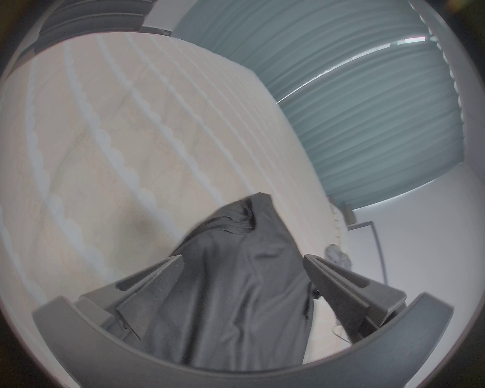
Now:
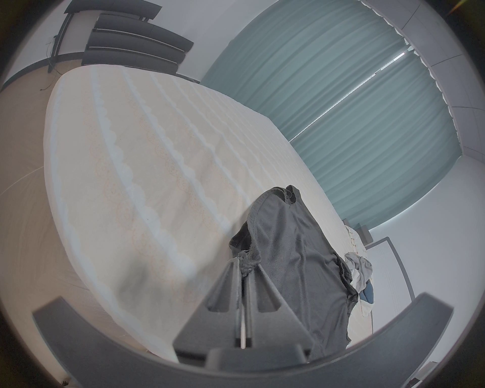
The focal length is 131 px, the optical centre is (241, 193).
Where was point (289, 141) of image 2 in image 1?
[278, 101]
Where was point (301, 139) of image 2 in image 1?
[293, 100]
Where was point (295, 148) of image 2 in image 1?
[285, 110]
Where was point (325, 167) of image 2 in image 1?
[318, 137]
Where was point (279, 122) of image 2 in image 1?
[267, 78]
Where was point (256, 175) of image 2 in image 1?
[160, 198]
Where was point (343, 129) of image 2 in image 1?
[345, 96]
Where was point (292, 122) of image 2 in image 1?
[284, 79]
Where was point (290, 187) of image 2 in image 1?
[249, 200]
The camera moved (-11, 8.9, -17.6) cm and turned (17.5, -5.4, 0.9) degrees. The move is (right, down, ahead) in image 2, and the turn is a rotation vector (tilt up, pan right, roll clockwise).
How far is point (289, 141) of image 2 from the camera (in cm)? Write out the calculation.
Same point in image 1: (278, 101)
Lens distortion: too large to triangulate
Depth ≈ 148.8 cm
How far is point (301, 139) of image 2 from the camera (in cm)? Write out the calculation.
Same point in image 1: (293, 100)
Lens distortion: too large to triangulate
Depth ≈ 141.0 cm
